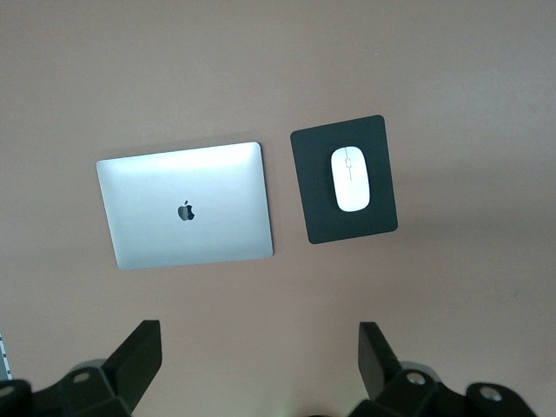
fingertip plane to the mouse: 0.421 metres.
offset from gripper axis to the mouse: 0.132 metres right, then 0.066 metres up.
